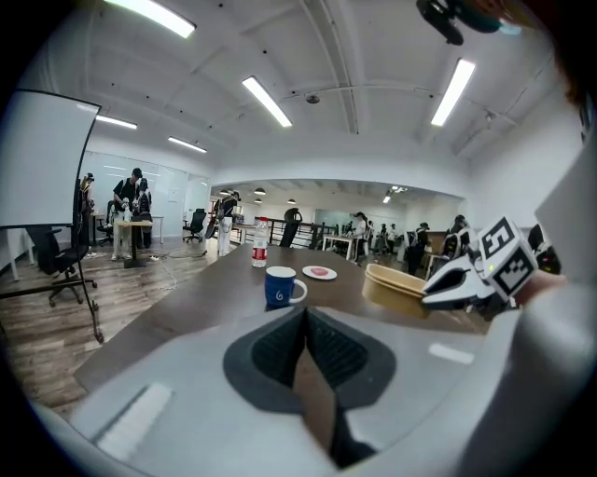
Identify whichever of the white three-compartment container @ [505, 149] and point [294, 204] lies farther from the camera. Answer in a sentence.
No white three-compartment container in view, so I can't say.
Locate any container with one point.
[394, 288]
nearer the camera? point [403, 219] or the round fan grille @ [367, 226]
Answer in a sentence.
There isn't a round fan grille in this view.
